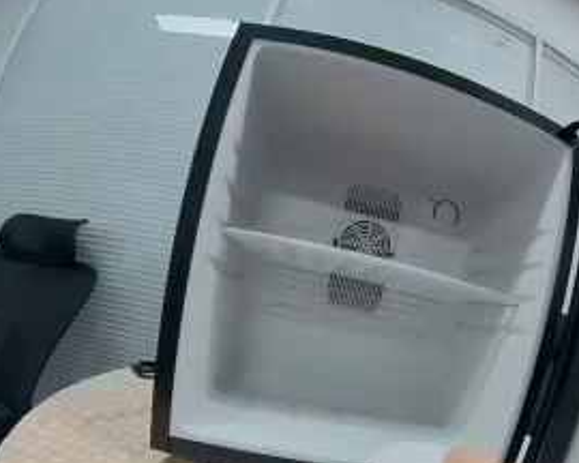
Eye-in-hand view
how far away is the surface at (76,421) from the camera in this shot ~336 mm
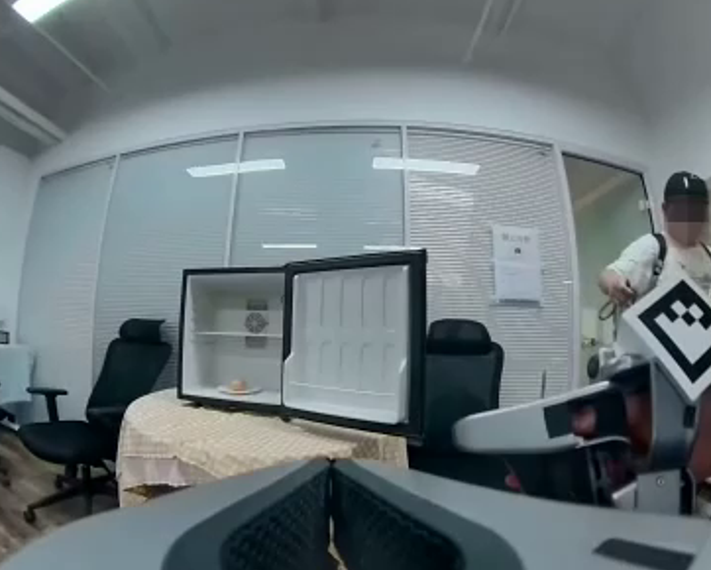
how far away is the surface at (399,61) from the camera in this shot ~2030 mm
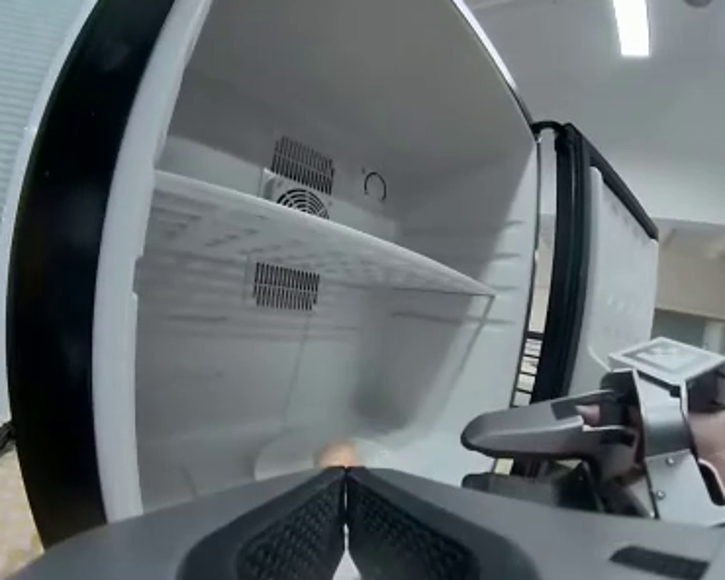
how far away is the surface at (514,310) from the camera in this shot ~330 mm
